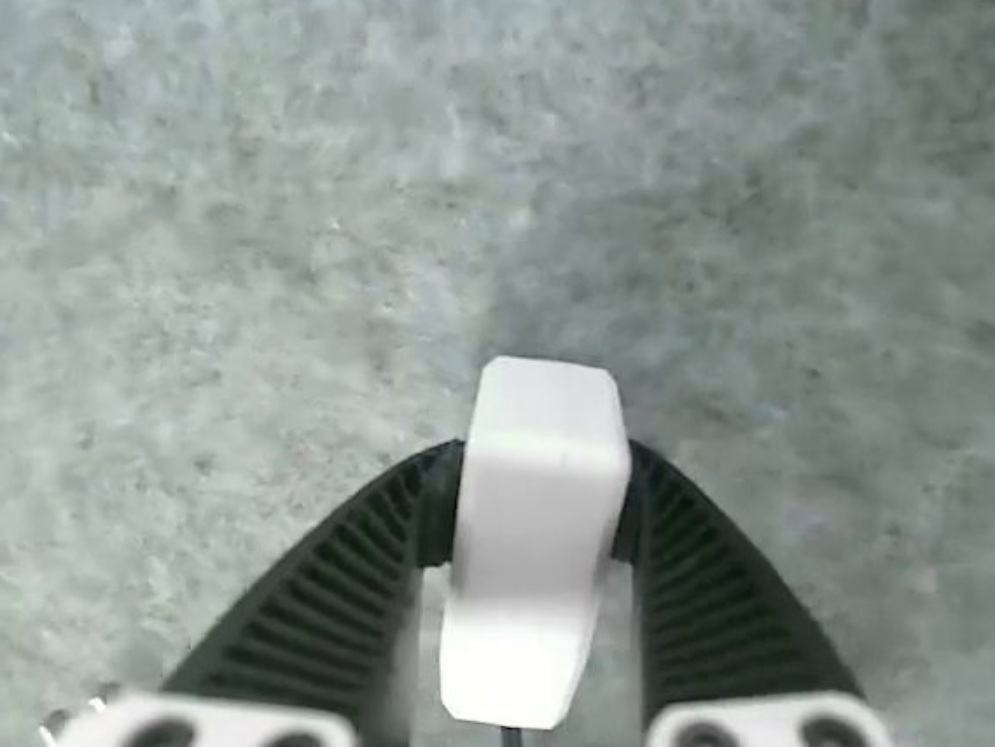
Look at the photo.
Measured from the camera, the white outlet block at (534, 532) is 0.113 m away.
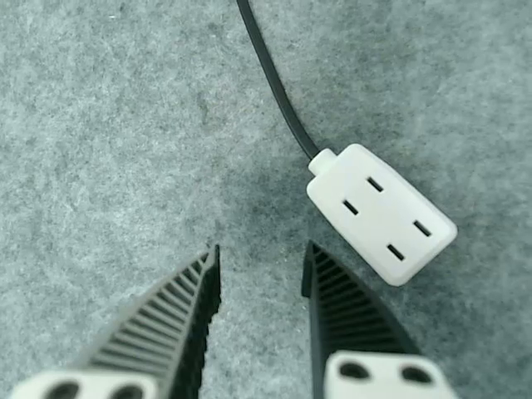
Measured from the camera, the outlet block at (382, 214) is 0.131 m away.
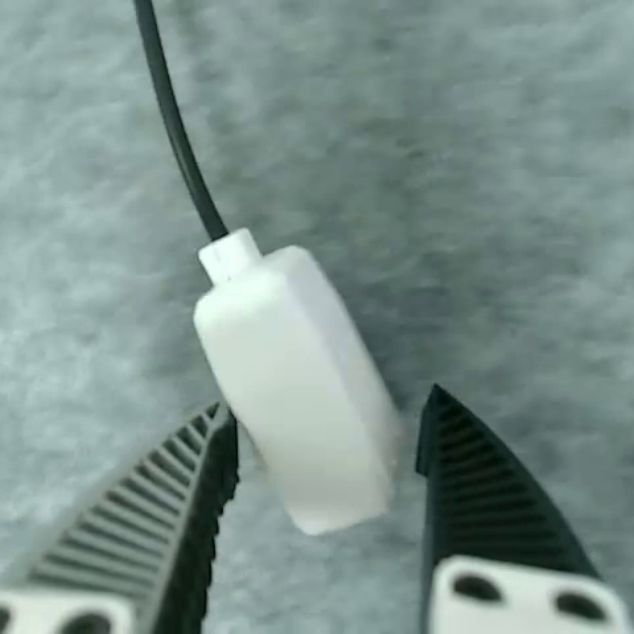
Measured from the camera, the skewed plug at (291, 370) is 0.109 m away.
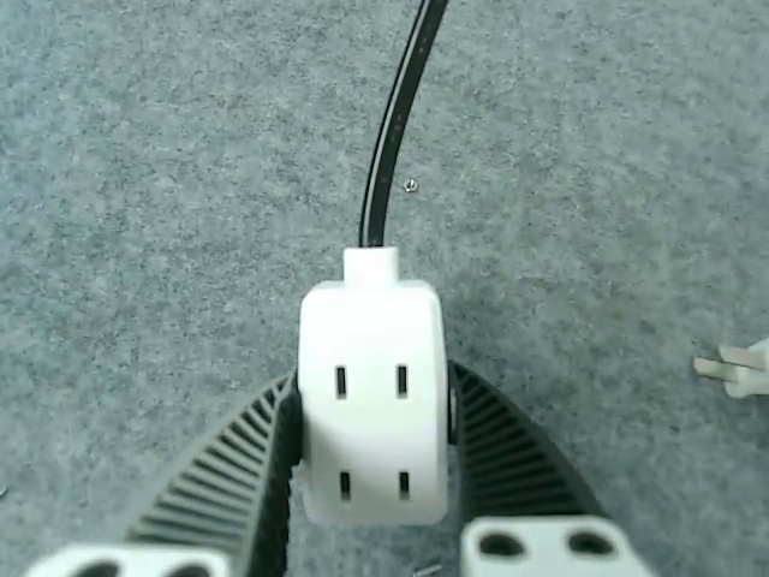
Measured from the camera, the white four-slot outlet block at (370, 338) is 0.108 m away.
